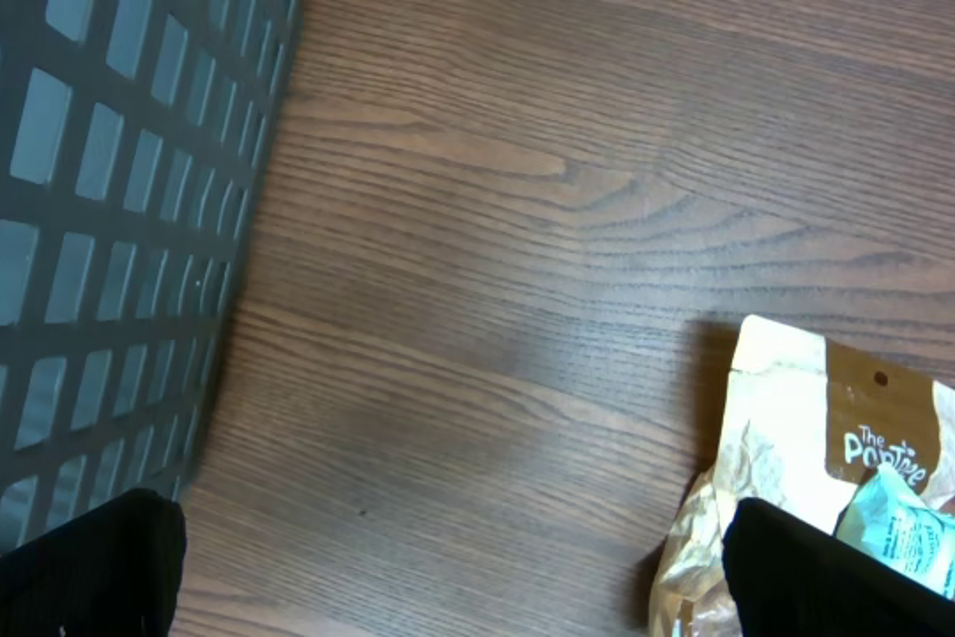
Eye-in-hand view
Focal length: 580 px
forward gap from the jaw tips along the gripper's axis to the packet at pixel x=915, y=538 (m) ... 0.10
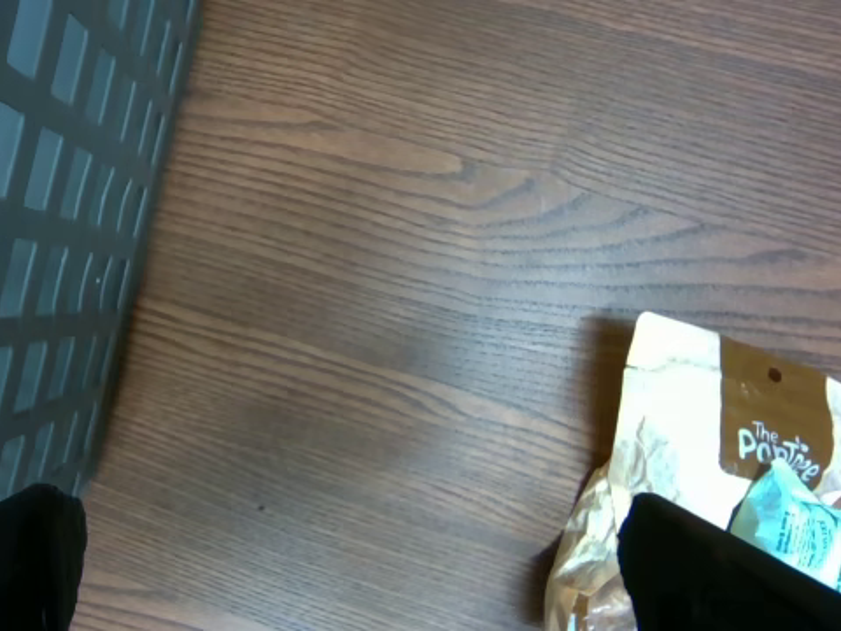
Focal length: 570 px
forward gap from the jaw tips along the gripper's axis to the packet at pixel x=808, y=533 (m) ... 0.10
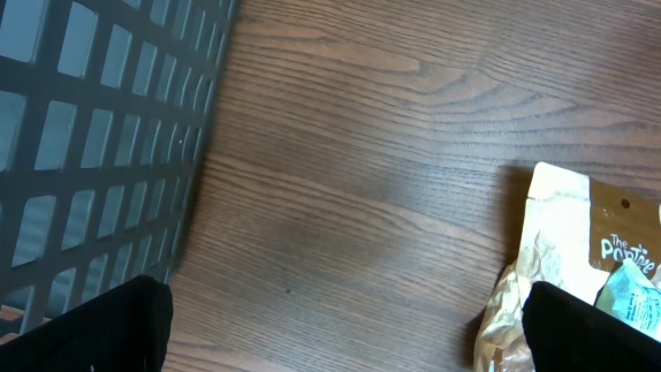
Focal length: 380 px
forward gap from the jaw tips along the gripper's axis to the packet at pixel x=593, y=226 (m) ... 0.14
